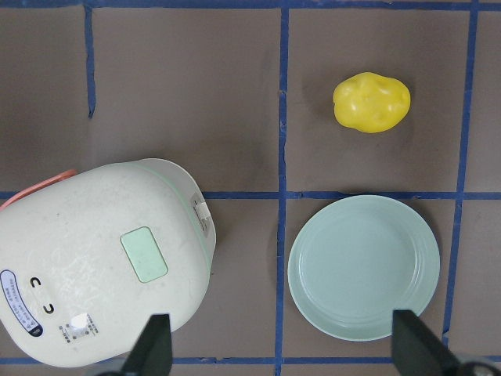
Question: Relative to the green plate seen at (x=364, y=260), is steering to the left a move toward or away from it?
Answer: away from

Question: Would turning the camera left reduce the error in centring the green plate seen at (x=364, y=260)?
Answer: no

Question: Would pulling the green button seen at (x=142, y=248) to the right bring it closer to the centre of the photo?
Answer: yes

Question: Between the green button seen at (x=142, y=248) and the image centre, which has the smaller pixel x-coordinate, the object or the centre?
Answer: the object

